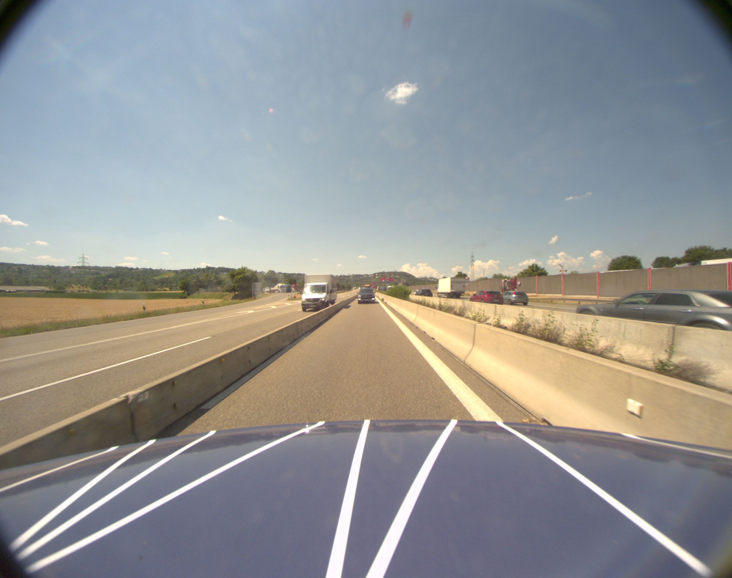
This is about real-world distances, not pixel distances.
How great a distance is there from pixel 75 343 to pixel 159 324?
508cm

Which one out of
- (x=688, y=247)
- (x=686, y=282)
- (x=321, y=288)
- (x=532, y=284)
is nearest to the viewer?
(x=321, y=288)

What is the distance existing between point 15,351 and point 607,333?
17508mm

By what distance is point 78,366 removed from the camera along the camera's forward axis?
21.2ft

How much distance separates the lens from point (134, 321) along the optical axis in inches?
686

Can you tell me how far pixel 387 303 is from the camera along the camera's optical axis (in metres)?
26.1

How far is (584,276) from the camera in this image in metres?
35.4

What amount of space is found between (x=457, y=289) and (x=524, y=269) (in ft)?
132

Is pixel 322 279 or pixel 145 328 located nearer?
pixel 145 328

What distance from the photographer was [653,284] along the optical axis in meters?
26.9

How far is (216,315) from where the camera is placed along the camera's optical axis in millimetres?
20493

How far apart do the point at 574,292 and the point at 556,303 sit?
38.4 feet

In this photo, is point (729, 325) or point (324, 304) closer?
point (729, 325)

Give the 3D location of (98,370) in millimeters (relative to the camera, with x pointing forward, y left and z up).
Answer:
(6092, 6384, -1864)

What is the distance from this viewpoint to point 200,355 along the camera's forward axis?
7.17 meters

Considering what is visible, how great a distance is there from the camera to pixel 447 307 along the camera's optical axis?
582 inches

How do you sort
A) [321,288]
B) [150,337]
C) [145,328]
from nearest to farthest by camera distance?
1. [150,337]
2. [145,328]
3. [321,288]

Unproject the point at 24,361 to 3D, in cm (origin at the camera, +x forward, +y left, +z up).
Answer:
(721, 961, -196)

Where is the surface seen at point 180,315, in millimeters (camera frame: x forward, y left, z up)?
(21377, 15534, -1959)

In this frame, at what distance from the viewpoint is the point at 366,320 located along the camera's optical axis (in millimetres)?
13590

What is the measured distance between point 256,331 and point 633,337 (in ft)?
38.9

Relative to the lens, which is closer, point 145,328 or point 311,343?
point 311,343

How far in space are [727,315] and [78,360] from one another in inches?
626
